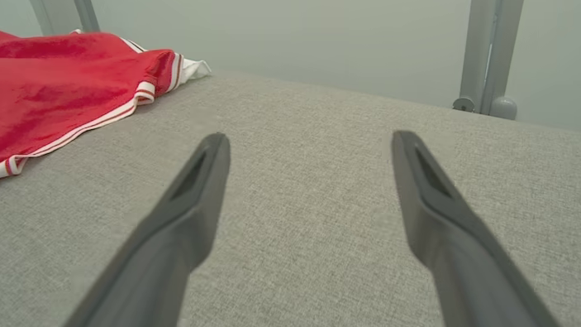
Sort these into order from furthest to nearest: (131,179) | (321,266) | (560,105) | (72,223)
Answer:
(560,105)
(131,179)
(72,223)
(321,266)

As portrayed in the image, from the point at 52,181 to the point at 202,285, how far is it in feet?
0.615

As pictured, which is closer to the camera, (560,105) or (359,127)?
(359,127)

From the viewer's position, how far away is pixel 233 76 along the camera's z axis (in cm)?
52.3

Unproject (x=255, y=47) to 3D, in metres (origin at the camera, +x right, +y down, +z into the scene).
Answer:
(-0.075, -0.247, 0.849)

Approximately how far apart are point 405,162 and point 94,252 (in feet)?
0.804

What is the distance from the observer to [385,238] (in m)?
0.261

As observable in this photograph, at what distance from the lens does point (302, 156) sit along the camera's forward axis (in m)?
0.339

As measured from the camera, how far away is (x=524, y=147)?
341 mm

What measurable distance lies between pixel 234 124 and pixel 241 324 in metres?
0.210

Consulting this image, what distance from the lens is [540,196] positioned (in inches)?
11.09

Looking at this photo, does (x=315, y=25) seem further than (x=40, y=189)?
Yes

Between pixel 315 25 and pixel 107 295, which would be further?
pixel 315 25

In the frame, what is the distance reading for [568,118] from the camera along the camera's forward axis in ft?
2.073

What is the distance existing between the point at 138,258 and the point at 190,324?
0.173 m

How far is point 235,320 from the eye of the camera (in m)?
0.227

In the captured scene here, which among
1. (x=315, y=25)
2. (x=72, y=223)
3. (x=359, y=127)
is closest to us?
(x=72, y=223)

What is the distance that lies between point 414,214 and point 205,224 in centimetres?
4.4

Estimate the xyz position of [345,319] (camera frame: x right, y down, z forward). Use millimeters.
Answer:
(28, 81, 221)

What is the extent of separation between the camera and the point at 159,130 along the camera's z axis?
398mm

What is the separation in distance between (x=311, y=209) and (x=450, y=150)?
0.135 meters

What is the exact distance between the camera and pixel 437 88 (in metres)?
0.700

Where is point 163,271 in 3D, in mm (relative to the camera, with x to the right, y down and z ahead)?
(-22, 18, 73)
